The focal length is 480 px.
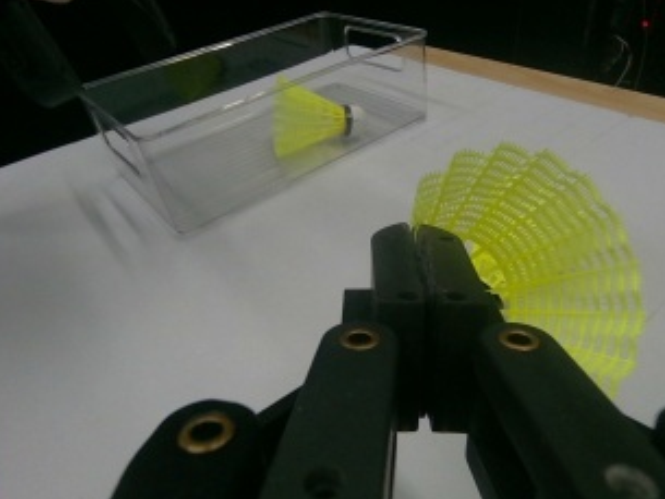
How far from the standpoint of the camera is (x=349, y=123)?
38.6 centimetres

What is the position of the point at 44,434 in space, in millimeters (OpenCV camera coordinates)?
(-134, 87, 232)

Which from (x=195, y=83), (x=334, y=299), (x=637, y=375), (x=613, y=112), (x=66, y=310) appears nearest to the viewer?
(x=637, y=375)

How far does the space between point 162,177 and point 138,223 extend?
0.07 metres

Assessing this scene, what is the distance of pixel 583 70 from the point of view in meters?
1.39

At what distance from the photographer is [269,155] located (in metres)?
0.35

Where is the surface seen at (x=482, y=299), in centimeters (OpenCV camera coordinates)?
(2.6, 0.9, 7.9)

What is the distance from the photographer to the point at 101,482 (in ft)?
0.68

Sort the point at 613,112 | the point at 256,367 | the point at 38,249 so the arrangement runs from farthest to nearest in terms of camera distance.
the point at 613,112, the point at 38,249, the point at 256,367

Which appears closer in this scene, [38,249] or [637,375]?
[637,375]

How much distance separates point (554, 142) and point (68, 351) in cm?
36.7

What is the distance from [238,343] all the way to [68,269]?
0.15 metres

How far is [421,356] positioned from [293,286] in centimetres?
20.6

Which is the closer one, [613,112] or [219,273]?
[219,273]

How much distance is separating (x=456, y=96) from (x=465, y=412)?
0.44 meters

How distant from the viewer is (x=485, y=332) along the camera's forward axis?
0.241 ft

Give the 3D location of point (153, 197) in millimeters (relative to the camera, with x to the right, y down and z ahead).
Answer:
(-125, -37, 347)

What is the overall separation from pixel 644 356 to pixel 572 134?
0.23 meters

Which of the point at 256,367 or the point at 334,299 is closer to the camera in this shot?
the point at 256,367

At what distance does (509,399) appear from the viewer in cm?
6.0

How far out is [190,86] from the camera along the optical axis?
44.8cm

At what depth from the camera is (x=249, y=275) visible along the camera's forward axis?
300 millimetres

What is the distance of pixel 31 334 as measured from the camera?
289 mm
